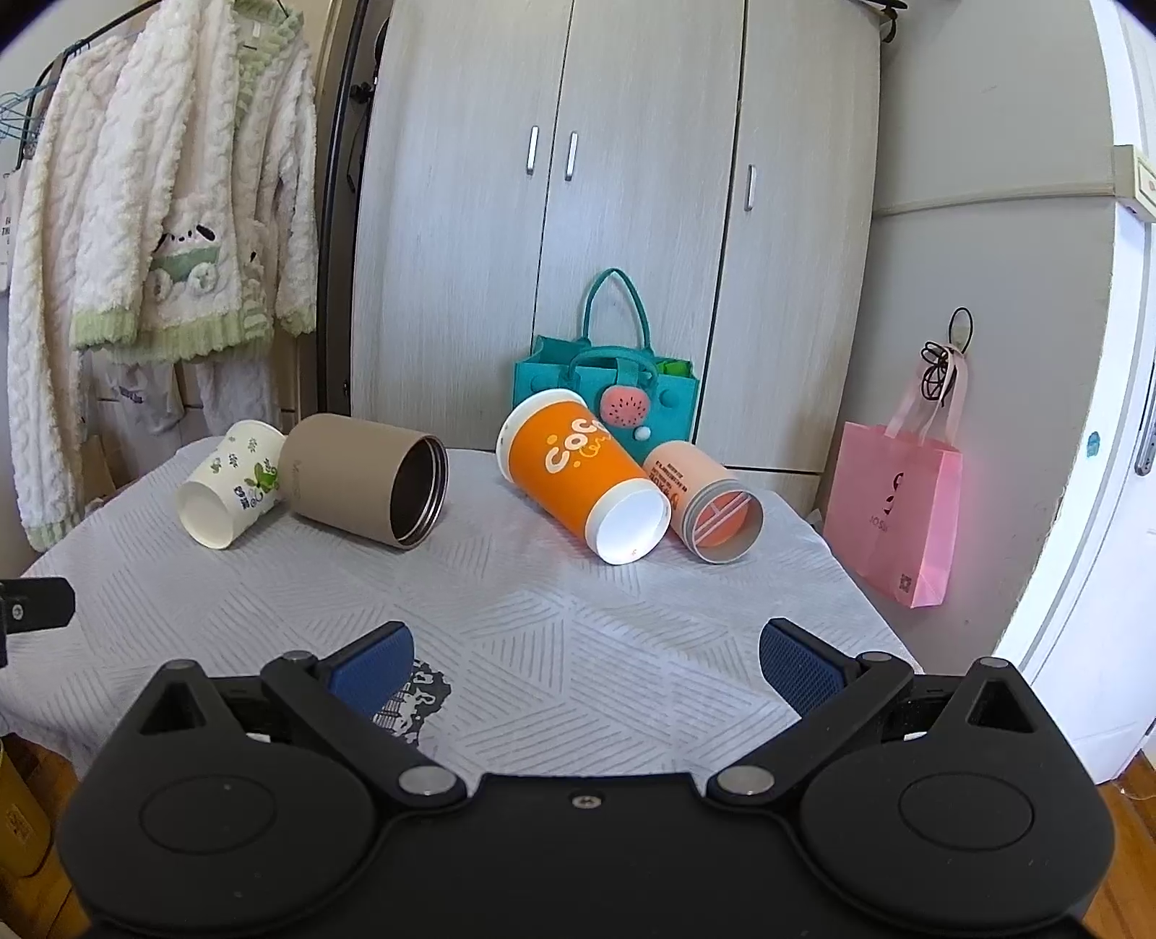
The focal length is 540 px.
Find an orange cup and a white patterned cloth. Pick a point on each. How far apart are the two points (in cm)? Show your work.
Orange cup: pixel (555, 451), depth: about 37.1 cm
White patterned cloth: pixel (576, 667), depth: about 25.7 cm
Gap in the image plane: about 11.7 cm
Depth gap = 37.1 - 25.7 = 11.4 cm
Straight-line distance = sqrt(gap in the image plane^2 + depth gap^2) = sqrt(11.7^2 + 11.4^2) = 16.3 cm
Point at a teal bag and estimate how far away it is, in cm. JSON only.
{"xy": [644, 396], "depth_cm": 81.3}
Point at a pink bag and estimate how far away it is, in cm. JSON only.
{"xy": [893, 510], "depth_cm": 81.0}
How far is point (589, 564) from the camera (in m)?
0.349
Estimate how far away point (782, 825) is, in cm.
4.9
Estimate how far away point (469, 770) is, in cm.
19.0
